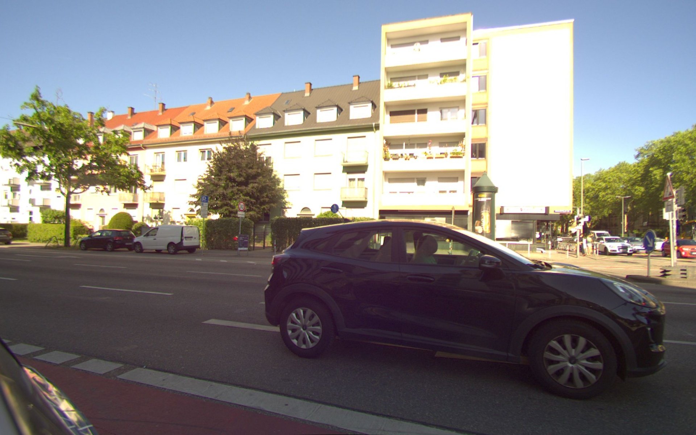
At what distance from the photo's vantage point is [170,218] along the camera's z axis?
126ft

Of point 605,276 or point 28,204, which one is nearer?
point 605,276

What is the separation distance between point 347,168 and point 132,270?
69.2 feet

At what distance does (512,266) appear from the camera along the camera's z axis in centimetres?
334

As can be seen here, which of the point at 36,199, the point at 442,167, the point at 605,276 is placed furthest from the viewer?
the point at 36,199

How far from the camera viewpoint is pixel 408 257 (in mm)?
3703

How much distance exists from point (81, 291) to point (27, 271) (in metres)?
6.18

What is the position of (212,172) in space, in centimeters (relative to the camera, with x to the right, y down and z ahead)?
(-1099, -361, 3063)

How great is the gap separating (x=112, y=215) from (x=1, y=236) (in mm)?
12141

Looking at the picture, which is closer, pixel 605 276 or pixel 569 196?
pixel 605 276

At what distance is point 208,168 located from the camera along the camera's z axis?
30.7m

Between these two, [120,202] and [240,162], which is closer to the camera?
[240,162]

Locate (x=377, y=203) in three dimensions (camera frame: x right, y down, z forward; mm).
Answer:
(2943, -1005, 30105)

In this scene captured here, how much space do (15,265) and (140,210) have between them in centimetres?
2741

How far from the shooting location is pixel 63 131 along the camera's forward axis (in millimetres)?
25829

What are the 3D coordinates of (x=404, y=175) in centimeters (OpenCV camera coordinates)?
(515, -331, 3010)

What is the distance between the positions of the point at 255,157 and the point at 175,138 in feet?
41.2

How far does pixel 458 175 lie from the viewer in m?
28.9

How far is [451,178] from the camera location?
29.1 m

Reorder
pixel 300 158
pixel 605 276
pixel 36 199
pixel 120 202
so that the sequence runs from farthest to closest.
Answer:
pixel 36 199
pixel 120 202
pixel 300 158
pixel 605 276

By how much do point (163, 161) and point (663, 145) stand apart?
83.1m

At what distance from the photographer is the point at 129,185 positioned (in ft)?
91.9

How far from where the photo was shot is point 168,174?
127ft
